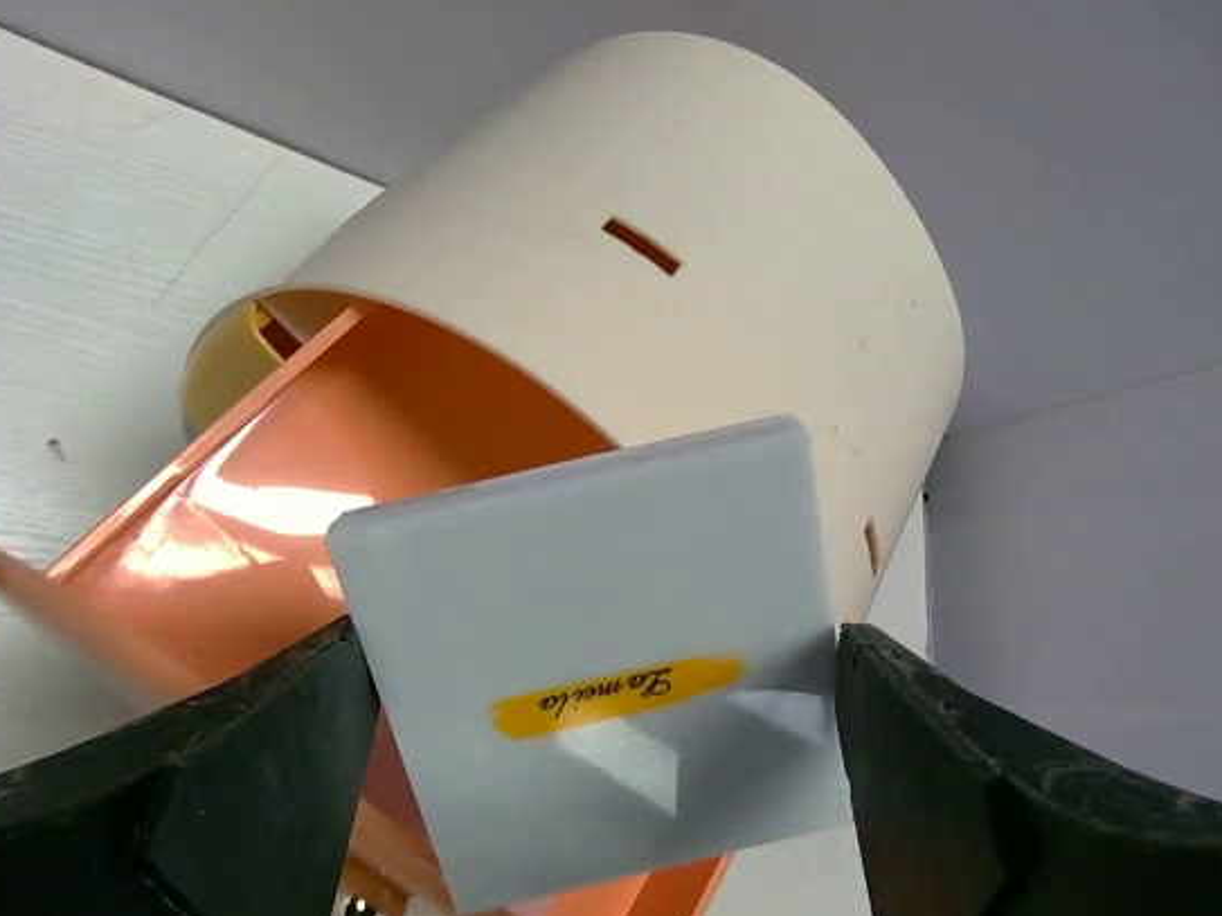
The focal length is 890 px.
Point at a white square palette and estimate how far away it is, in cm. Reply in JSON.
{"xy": [599, 647], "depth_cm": 13.9}
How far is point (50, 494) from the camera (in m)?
0.346
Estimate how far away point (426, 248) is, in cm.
21.9
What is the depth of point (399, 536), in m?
0.130
